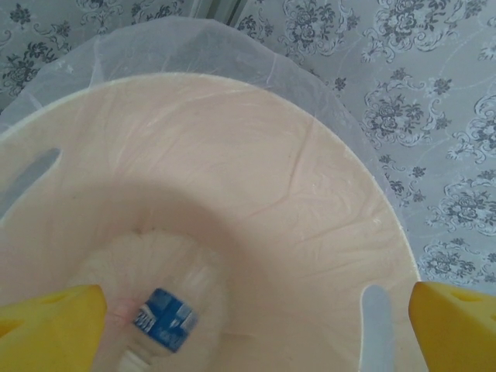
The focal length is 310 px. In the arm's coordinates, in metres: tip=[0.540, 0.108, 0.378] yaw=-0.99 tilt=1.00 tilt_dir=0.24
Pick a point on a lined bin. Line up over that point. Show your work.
Lined bin: pixel (310, 148)
Going straight down, the gripper lands at: (123, 329)
Offset right in the picture ≈ 0.082 m
Offset up in the picture ≈ 0.123 m
Picture right, in the arm's axes = (cos(yaw), sin(yaw)) = (cos(-0.99), sin(-0.99)) = (0.549, -0.836)
Picture up, in the arm's axes = (-sin(yaw), cos(yaw)) = (0.836, 0.549)
Move = offset right × picture right + offset up × picture up = 0.082 × (0.549, -0.836) + 0.123 × (0.836, 0.549) = (0.148, -0.001) m
New position = tip + move = (0.540, 0.108) + (0.148, -0.001) = (0.688, 0.107) m
Length of the move = √(0.148² + (-0.001)²) = 0.148 m
Lined up before moving (within 0.02 m)? 0.148 ≥ 0.02, so no
